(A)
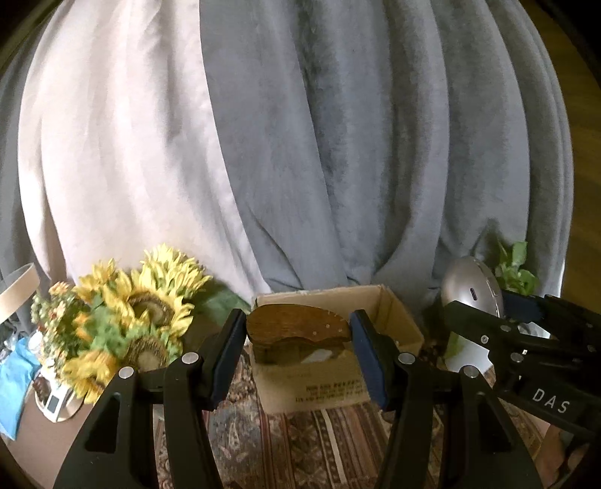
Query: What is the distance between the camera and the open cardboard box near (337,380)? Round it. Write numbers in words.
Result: Twenty-seven centimetres
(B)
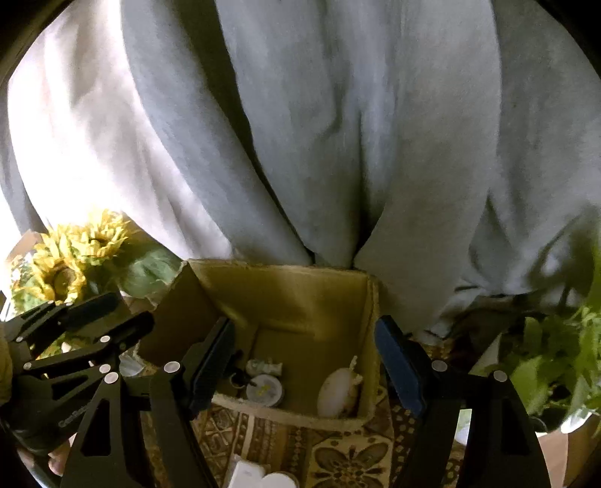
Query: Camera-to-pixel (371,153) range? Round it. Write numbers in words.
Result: Eighteen centimetres
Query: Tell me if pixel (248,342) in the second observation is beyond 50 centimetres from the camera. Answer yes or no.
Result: No
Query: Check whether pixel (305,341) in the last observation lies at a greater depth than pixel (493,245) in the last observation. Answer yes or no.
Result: Yes
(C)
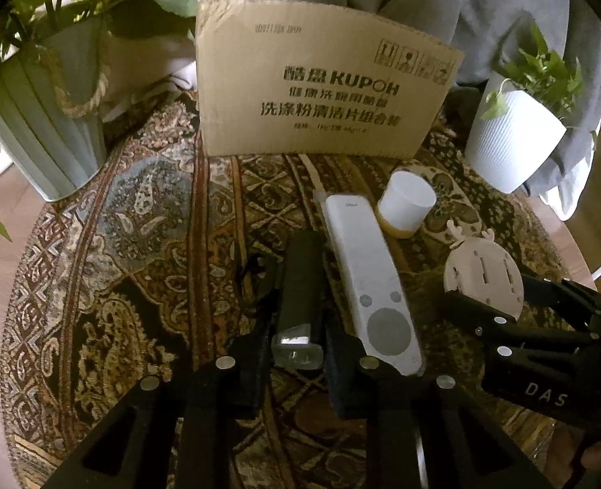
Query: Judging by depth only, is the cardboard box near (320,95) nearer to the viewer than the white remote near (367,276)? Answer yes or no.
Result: No
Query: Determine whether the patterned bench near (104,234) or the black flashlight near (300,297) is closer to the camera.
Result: The black flashlight
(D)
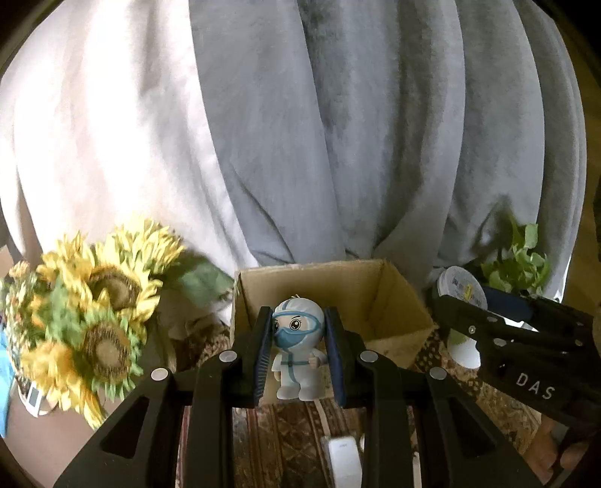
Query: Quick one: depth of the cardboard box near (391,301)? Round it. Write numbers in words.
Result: Thirty-four centimetres
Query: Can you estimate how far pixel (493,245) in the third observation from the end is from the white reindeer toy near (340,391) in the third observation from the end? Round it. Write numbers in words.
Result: Twenty-four centimetres
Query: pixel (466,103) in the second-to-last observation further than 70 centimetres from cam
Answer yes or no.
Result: No
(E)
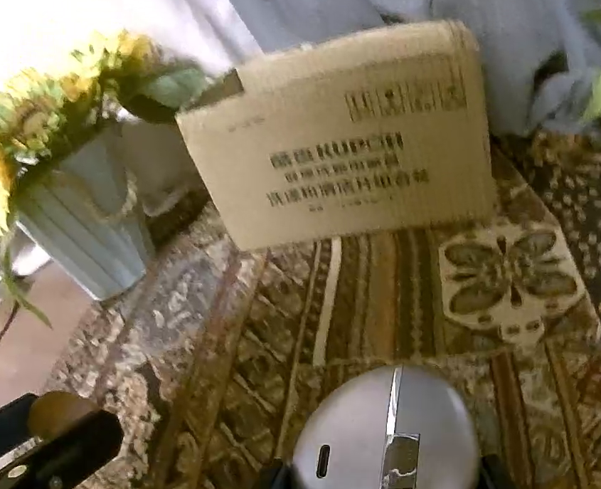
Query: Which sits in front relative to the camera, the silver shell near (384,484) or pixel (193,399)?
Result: The silver shell near (384,484)
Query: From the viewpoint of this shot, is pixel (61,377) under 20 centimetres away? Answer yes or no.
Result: No
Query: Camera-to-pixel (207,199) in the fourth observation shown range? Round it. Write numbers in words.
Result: Twenty-nine centimetres
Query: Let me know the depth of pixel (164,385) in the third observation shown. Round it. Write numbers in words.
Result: Six centimetres
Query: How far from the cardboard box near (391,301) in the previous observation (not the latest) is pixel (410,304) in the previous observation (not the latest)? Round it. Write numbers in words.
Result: Six centimetres
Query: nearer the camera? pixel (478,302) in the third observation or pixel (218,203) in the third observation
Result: Pixel (478,302) in the third observation
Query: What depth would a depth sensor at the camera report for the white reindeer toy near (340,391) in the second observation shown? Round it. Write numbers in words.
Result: Twenty-one centimetres
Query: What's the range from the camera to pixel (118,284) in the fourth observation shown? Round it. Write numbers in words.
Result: Eighteen centimetres
